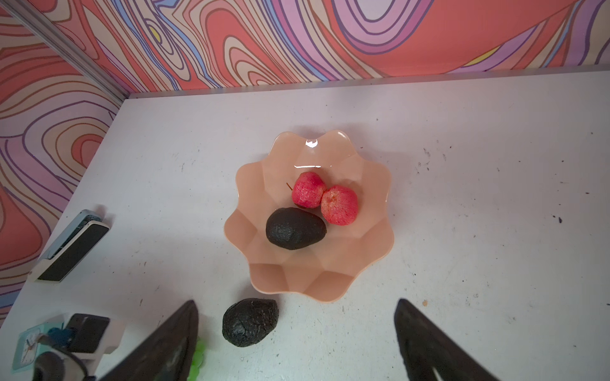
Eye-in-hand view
In reality, the larger of the dark avocado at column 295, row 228 and the fruit bowl at column 316, row 271 is the fruit bowl.
Shifting the fruit bowl at column 316, row 271 onto where the dark avocado at column 295, row 228 is means going, along the camera's axes, 3.1 centimetres left, 5.9 centimetres up and 0.7 centimetres forward.
